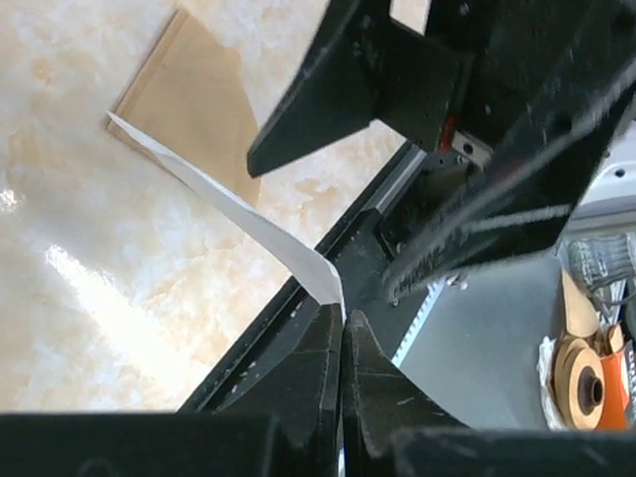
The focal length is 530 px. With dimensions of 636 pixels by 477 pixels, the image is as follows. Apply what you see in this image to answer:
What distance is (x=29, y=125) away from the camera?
0.300 m

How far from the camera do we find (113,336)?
318 millimetres

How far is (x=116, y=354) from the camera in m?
0.317

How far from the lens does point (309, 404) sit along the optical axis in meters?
0.081

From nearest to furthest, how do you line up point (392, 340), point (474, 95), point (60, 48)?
point (474, 95) < point (60, 48) < point (392, 340)

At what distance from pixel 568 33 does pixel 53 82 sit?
10.81 inches

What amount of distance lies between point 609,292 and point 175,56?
0.819 m

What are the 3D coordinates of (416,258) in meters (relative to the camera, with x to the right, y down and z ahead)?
(0.034, 0.007, 0.179)

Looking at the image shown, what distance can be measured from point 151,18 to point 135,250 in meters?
0.160

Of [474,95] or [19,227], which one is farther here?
[19,227]

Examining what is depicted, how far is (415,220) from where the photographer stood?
0.539m

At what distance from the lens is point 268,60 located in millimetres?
440

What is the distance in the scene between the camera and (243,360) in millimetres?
382

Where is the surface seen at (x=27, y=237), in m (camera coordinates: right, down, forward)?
(-0.157, -0.001, 0.292)

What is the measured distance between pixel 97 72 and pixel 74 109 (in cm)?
3.0

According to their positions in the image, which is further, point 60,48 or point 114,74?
point 114,74

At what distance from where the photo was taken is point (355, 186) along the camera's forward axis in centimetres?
50.0

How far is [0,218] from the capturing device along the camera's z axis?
28.3cm

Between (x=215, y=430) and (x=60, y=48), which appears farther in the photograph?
(x=60, y=48)

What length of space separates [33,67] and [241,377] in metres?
0.234

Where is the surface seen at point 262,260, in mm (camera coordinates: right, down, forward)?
(-42, 17, 408)

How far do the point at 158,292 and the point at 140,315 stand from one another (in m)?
0.019

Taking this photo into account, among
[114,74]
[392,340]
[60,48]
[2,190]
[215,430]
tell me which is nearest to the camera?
[215,430]
